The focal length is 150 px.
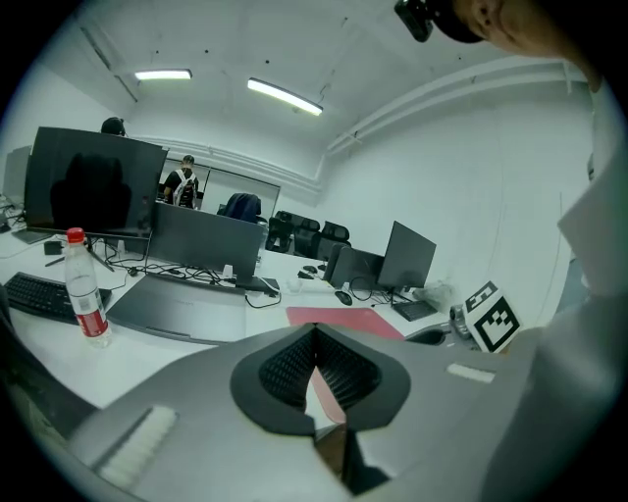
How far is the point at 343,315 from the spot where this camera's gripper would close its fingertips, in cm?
51.9

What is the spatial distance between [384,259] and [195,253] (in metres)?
0.880

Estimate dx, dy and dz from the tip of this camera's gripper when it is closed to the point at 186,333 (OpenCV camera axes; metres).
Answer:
(-0.283, 0.130, 0.130)

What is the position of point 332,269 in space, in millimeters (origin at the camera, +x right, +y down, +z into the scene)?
(105, 100, 785)

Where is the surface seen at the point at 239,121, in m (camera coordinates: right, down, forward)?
(-1.535, -2.742, 2.342)

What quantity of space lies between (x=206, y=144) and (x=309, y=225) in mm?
2588

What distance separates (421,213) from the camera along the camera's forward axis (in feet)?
4.292

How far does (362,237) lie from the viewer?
2066 mm

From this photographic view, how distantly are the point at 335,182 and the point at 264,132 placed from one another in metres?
1.902

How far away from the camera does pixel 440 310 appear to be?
2.665 feet

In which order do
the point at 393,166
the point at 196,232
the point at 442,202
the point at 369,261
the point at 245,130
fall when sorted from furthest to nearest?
the point at 245,130 → the point at 393,166 → the point at 442,202 → the point at 369,261 → the point at 196,232

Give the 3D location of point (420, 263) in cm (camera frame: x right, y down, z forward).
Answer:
(74.3, 8.8, 88.9)

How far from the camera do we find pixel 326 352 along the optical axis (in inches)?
3.59

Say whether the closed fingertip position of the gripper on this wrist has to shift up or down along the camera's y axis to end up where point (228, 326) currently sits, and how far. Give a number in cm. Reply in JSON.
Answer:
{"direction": "down", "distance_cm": 13.5}

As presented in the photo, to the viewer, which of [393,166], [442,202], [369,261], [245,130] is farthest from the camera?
[245,130]

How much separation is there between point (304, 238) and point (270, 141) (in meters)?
2.432

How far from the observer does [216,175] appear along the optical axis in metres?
2.915

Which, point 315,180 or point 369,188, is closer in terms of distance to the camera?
point 369,188

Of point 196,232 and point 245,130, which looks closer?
point 196,232

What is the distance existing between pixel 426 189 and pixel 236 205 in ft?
6.331

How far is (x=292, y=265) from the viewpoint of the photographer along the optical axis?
103.8 cm

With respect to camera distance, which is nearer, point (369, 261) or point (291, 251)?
point (369, 261)

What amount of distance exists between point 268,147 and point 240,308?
3.389 m

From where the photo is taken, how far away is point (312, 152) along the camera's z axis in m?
3.019

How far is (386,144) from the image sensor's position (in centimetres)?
187.7

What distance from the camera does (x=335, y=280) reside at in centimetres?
78.4

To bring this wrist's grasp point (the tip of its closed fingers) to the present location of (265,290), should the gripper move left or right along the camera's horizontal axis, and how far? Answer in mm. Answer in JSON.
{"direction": "left", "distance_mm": 197}
